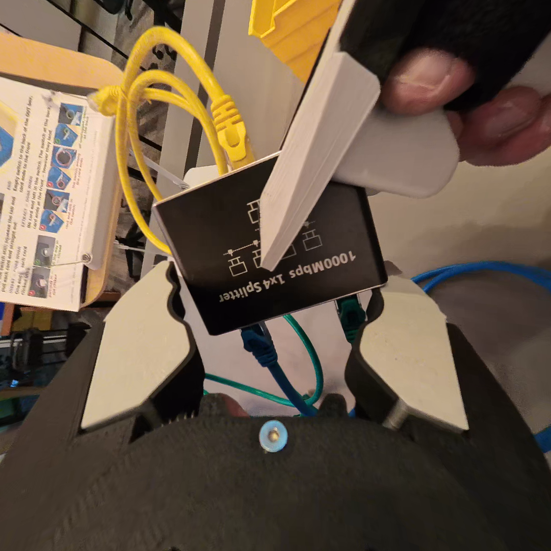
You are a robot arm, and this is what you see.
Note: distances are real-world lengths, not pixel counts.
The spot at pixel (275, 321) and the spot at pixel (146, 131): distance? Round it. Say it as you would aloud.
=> three hundred nine centimetres
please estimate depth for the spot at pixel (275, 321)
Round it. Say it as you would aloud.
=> thirty-two centimetres
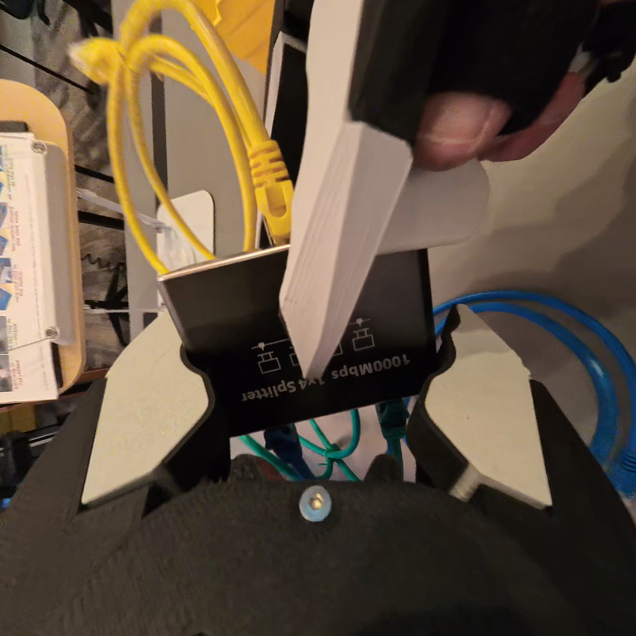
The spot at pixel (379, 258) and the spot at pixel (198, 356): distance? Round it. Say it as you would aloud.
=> seven centimetres
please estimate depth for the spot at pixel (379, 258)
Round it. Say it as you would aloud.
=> eight centimetres
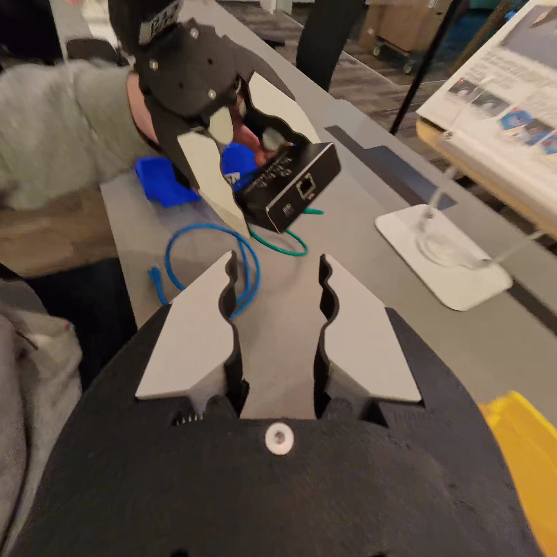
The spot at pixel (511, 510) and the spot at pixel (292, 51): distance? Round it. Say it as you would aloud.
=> four hundred fourteen centimetres
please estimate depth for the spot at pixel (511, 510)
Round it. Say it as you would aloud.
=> four centimetres
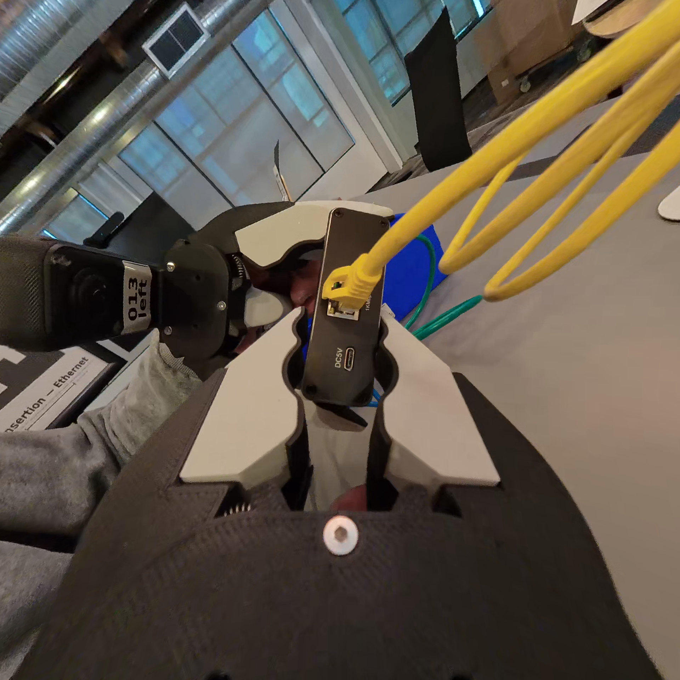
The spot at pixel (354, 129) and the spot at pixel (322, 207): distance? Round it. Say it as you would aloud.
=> five hundred seventy-five centimetres
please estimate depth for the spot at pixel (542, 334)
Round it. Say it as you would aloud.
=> twenty-seven centimetres
